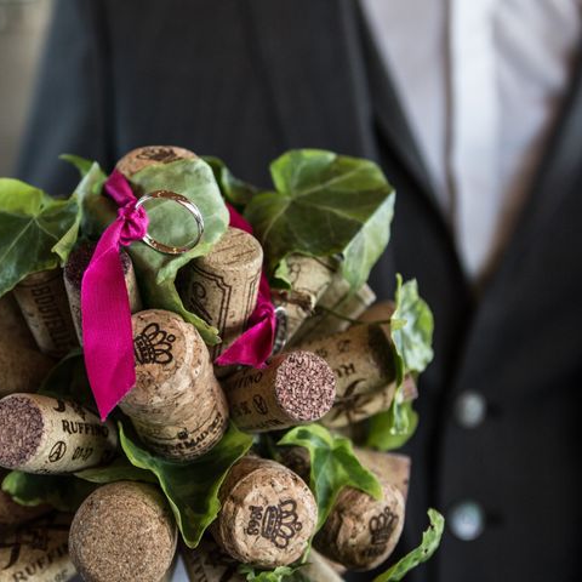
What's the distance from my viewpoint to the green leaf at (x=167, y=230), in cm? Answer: Close to 43.6 centimeters.
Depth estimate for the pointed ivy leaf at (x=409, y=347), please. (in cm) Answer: Roughly 48.3 centimeters.
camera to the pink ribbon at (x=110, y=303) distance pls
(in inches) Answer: It's about 16.6 inches away.
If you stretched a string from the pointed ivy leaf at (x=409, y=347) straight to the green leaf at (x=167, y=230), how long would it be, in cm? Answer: Close to 9.9 centimeters.
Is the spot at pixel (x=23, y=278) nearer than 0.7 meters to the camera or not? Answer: Yes.
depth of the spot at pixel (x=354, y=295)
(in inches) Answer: It's roughly 19.1 inches from the lens.
